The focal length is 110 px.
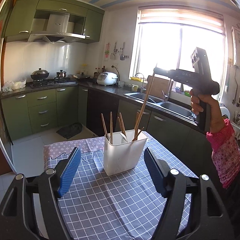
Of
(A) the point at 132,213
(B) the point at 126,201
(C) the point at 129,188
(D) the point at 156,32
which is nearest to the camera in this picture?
(A) the point at 132,213

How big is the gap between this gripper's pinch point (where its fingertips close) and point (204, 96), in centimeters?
27.0

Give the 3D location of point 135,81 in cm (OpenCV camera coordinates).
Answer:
(24.0, -59.6, 169.8)

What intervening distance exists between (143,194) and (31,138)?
72.16 inches

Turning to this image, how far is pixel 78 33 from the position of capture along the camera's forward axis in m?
1.522

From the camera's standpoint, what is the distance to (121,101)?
1.240 m

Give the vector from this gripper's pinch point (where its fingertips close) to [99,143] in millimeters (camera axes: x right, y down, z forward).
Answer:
(-94, 82, 434)

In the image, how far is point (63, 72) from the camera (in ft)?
5.434

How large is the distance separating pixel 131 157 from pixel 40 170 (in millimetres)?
1212

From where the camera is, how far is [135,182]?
0.377 m

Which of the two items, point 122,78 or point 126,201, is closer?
point 126,201

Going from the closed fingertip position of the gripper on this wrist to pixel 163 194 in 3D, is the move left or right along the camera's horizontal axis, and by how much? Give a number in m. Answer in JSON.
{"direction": "right", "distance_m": 0.041}

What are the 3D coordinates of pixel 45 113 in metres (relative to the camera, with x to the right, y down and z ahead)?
(-1.127, -0.108, 1.450)

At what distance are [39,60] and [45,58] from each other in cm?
12.7

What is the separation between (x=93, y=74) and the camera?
6.741 feet

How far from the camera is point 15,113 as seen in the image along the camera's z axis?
1.055 metres

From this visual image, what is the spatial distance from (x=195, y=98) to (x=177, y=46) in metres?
1.502

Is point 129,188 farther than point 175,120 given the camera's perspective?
No

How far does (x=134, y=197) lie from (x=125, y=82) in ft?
5.720

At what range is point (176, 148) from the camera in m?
0.944

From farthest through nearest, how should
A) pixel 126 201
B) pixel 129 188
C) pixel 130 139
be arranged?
pixel 130 139, pixel 129 188, pixel 126 201

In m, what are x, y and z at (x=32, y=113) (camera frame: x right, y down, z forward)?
(-1.250, -0.106, 1.270)

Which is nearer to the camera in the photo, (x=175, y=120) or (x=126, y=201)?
(x=126, y=201)

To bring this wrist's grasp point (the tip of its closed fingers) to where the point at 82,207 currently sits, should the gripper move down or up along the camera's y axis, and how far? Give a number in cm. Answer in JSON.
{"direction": "down", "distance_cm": 22.8}

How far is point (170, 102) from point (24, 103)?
195.9cm

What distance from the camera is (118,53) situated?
172.8 centimetres

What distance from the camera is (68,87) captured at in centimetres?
159.2
